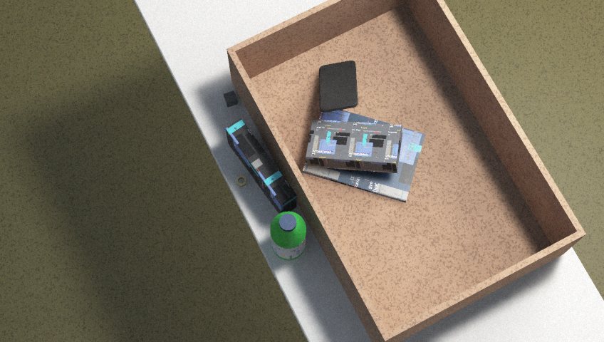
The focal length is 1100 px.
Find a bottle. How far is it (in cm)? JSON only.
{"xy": [288, 235], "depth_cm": 193.6}
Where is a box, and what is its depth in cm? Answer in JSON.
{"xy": [261, 167], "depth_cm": 202.2}
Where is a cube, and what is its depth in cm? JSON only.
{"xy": [230, 98], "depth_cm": 214.1}
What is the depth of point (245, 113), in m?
2.156
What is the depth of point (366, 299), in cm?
188.4
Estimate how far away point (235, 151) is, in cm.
211.0
